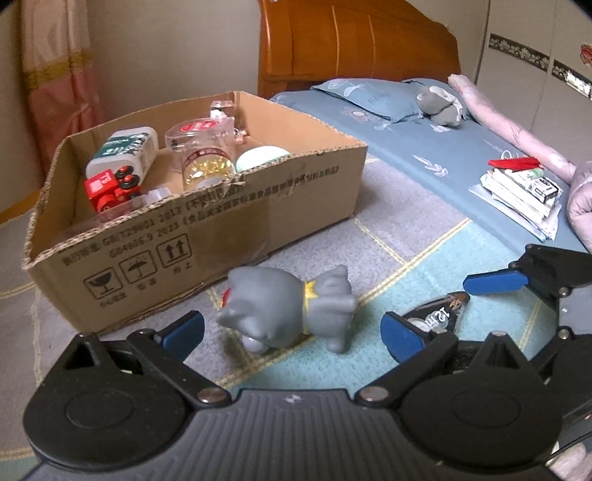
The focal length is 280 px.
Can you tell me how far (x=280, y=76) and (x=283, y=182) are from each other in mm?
1046

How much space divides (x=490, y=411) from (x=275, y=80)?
3.929 feet

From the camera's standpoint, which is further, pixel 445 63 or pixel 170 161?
pixel 445 63

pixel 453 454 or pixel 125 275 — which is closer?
pixel 453 454

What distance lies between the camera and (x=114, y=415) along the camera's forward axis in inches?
1.73

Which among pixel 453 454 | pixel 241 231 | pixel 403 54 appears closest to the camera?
pixel 453 454

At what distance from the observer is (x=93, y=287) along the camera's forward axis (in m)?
0.12

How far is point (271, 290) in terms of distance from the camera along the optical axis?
0.475 feet

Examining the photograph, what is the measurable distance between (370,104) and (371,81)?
0.23m

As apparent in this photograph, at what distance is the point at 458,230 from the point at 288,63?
3.405 ft

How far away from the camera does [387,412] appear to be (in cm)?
5.2

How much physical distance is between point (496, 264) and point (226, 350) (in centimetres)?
26.8

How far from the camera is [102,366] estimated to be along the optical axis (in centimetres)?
6.3

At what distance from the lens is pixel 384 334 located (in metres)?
0.13

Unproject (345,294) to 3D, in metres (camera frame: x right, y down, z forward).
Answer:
(0.028, 0.025, 0.143)

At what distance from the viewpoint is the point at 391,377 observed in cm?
6.6

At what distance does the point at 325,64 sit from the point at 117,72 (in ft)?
2.94

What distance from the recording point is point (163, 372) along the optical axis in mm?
68

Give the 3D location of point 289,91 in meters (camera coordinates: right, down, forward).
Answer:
(-0.012, -0.654, 1.024)

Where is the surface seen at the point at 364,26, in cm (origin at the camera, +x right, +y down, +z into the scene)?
(36.7, -112.4, 102.6)

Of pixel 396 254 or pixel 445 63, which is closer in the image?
pixel 396 254

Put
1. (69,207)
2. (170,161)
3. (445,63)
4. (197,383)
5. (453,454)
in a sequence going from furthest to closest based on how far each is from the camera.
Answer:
(445,63), (170,161), (69,207), (197,383), (453,454)

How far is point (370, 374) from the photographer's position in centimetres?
15.1
